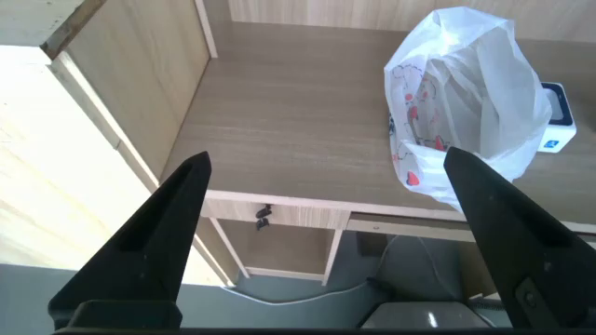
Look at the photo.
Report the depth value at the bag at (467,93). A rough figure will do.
57cm
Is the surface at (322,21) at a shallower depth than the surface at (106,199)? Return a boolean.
false
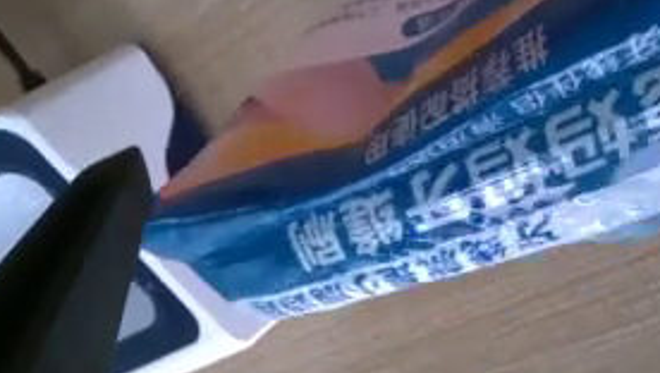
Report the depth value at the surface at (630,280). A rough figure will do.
23cm
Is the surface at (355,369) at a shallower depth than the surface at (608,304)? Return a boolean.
false
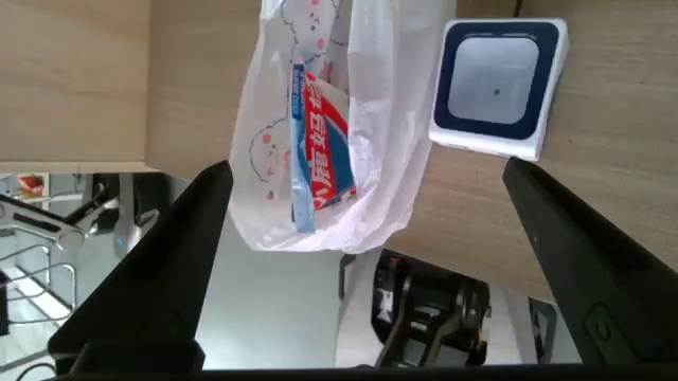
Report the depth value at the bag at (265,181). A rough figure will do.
42cm
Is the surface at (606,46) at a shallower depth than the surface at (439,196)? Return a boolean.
true
